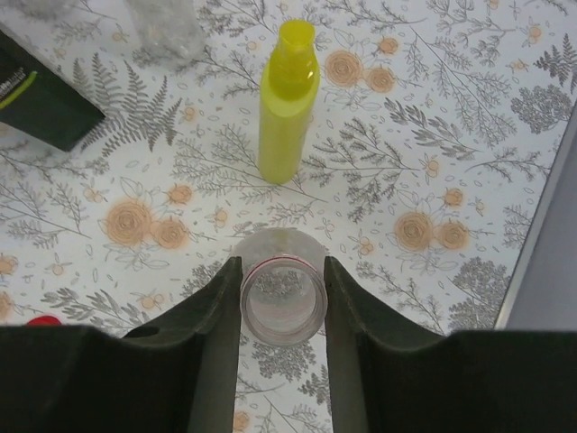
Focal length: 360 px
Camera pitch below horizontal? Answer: 83 degrees
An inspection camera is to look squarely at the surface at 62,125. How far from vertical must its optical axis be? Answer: 90 degrees
